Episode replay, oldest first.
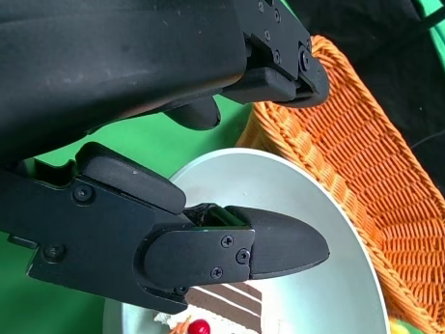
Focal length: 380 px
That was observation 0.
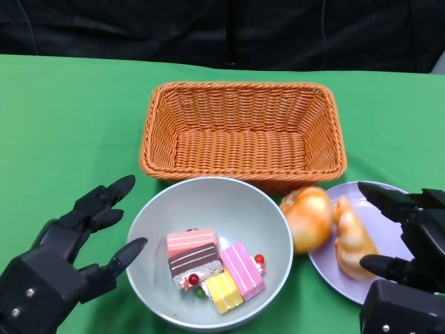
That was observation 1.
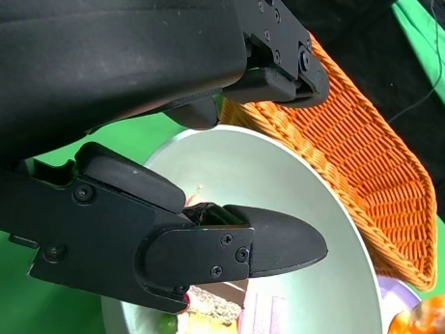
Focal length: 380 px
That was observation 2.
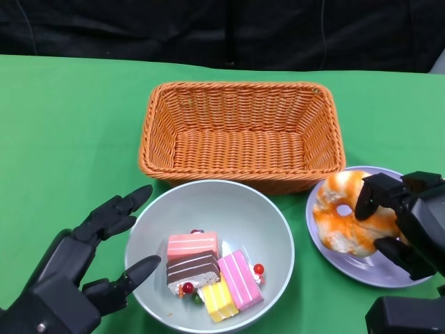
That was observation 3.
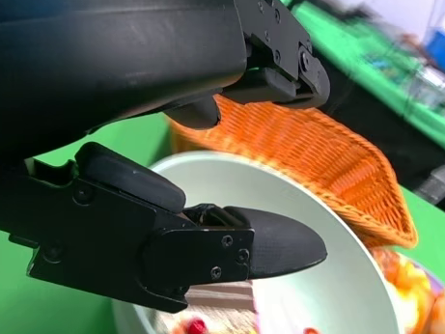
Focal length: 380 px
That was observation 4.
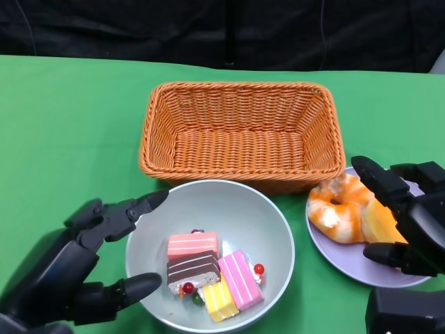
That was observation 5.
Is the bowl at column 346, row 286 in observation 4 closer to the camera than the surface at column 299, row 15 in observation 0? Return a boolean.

true

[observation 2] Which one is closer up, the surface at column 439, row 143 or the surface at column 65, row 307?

the surface at column 65, row 307

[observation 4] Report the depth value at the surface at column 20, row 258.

0.266 metres

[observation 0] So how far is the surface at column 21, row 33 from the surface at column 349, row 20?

0.898 metres

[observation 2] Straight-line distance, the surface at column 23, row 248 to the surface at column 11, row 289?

0.025 metres

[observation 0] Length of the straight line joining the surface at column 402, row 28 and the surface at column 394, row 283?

0.680 metres

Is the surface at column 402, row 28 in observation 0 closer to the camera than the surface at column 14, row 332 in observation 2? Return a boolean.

false

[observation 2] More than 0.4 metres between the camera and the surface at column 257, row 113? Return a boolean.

false

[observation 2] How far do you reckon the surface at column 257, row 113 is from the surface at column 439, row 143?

0.785 metres

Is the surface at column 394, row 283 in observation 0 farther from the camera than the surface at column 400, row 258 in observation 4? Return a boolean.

false

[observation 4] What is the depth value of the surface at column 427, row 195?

1.060 metres

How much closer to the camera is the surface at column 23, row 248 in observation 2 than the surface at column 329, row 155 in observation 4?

0.269 metres

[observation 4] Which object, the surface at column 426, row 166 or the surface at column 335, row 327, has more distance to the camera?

the surface at column 426, row 166

